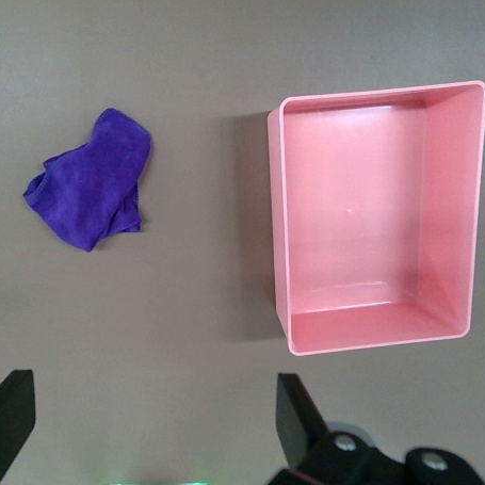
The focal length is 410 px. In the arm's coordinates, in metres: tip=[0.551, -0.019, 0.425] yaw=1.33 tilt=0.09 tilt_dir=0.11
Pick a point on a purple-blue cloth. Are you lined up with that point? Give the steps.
Purple-blue cloth: at (83, 194)
Where the gripper would land: (166, 212)
Offset right in the image ≈ -0.108 m
Offset up in the image ≈ 0.031 m
Image right, in the arm's axes = (cos(yaw), sin(yaw)) = (cos(1.33), sin(1.33)) = (0.238, 0.971)
Image up, in the arm's axes = (-sin(yaw), cos(yaw)) = (-0.971, 0.238)
Move = offset right × image right + offset up × image up = -0.108 × (0.238, 0.971) + 0.031 × (-0.971, 0.238) = (-0.056, -0.097) m
Target = tip + move = (0.551, -0.019) + (-0.056, -0.097) = (0.495, -0.116) m
Length of the move = √((-0.056)² + (-0.097)²) = 0.112 m
Lined up (within 0.02 m)? 0.112 ≥ 0.02, so no
